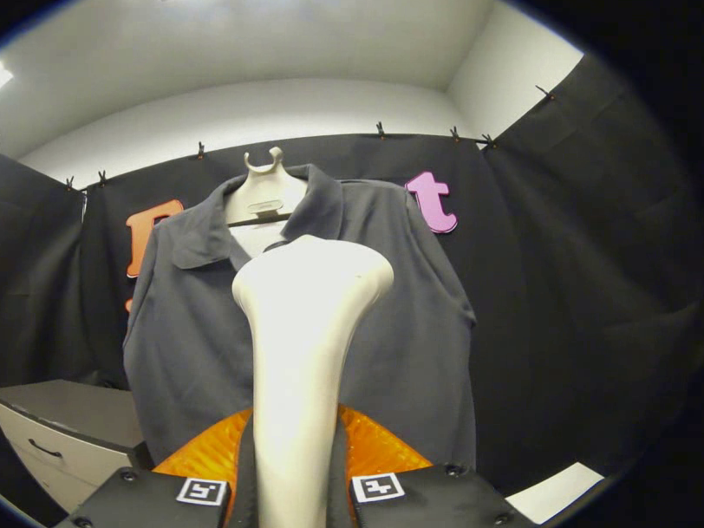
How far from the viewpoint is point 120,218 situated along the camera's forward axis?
0.924 metres

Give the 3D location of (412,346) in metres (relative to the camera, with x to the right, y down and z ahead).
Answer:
(0.068, 0.098, 0.290)

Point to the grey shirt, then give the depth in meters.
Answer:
(190, 340), 0.283 meters

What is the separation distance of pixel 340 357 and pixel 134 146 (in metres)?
2.109

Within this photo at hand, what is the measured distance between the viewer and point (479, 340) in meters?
0.872

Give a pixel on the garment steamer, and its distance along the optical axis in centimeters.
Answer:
(303, 356), 11.2 centimeters

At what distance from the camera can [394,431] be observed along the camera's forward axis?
10.14 inches

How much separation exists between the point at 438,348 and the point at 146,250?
0.408 meters

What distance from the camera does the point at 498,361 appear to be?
2.782 feet

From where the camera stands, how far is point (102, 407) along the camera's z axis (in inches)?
12.59

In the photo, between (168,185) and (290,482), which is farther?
(168,185)

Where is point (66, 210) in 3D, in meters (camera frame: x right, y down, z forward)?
(-1.266, -0.344, 0.781)

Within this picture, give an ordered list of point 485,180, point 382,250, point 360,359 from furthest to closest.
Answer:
1. point 485,180
2. point 382,250
3. point 360,359

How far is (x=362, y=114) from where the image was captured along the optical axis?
5.437 feet

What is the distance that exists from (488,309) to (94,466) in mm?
1128

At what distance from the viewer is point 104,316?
0.830 m

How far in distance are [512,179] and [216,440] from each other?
4.218ft

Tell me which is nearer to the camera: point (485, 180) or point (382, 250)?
point (382, 250)

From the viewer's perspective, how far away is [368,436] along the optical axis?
96 millimetres
